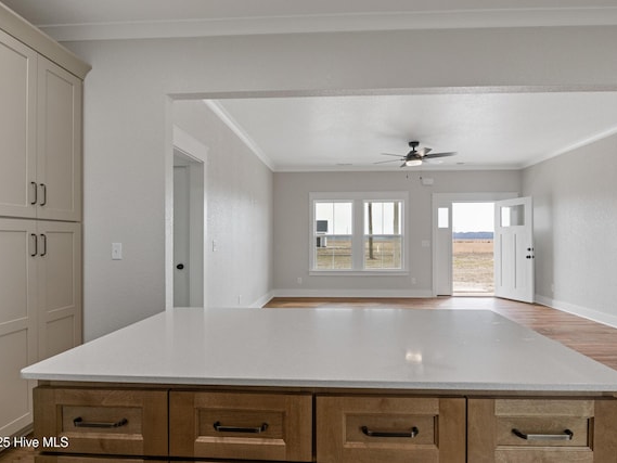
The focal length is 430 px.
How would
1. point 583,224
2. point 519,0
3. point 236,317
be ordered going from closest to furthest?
point 236,317, point 519,0, point 583,224

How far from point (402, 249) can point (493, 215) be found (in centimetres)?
191

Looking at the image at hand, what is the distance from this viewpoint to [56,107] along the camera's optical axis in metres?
2.48

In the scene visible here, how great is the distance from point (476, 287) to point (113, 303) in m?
9.40

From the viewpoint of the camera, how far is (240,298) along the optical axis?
5658mm

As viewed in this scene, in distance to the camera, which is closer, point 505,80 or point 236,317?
point 236,317

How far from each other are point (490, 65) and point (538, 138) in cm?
410

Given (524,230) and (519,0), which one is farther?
(524,230)

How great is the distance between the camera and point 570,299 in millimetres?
6530

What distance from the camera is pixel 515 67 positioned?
2.45 meters

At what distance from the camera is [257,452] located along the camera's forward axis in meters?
1.11

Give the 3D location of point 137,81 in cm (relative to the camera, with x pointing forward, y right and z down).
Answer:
(265, -105, -92)

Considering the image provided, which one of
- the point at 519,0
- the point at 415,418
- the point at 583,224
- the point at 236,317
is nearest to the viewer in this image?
the point at 415,418

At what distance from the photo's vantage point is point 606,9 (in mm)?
2334

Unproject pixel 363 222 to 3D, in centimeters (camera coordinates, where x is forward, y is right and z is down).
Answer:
(839, 109, -17)

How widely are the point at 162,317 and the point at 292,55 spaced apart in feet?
5.45

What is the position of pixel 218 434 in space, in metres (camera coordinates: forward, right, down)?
(1.12, -0.23, 0.53)

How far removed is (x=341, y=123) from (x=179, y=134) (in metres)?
2.27

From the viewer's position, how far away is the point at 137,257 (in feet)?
8.64

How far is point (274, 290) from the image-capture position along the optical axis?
27.6 ft

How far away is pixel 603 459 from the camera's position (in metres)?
1.05

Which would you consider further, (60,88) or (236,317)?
(60,88)

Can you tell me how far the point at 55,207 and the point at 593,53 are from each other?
3187mm
